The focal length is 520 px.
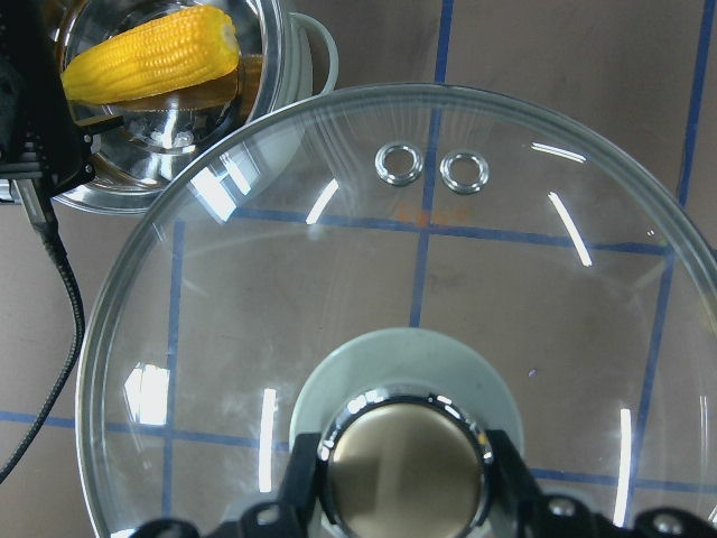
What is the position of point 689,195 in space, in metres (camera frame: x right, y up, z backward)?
(0.305, 0.066, -0.485)

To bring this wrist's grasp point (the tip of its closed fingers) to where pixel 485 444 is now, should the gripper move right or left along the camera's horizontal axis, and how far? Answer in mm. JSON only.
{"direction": "right", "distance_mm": 21}

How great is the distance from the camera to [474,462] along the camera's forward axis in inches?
5.23

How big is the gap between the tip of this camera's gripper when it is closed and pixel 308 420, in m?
0.031

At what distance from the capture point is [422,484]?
133 millimetres

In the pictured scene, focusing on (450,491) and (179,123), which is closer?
(450,491)

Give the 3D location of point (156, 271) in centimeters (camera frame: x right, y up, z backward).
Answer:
(-8.7, -0.3, -21.5)

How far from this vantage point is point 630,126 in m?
0.480

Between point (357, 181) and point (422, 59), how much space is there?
0.309 m

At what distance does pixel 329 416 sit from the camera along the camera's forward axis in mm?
161

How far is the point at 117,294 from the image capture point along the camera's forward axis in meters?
0.206

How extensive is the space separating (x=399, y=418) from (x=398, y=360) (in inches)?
1.15

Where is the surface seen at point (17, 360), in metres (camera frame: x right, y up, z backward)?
(-0.367, -0.100, -0.543)

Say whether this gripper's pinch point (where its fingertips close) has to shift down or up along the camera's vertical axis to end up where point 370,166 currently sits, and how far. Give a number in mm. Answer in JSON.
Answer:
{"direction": "up", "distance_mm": 102}

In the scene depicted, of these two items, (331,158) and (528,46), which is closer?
(331,158)

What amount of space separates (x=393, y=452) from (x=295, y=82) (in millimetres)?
322

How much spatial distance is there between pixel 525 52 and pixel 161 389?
42.8cm

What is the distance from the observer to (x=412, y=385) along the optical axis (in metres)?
0.143

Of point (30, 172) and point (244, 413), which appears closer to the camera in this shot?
point (244, 413)

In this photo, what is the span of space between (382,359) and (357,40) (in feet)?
1.313

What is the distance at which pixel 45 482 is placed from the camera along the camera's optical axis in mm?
558

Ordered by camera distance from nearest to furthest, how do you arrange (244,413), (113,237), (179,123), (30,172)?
(244,413), (30,172), (179,123), (113,237)

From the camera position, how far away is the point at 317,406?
0.534 ft

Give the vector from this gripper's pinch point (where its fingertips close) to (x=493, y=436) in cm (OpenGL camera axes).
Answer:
(2.6, 1.1, 1.0)

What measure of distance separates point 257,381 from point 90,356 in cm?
6.7

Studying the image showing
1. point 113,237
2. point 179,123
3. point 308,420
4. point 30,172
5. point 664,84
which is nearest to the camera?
point 308,420

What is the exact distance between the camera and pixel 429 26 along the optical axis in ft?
1.570
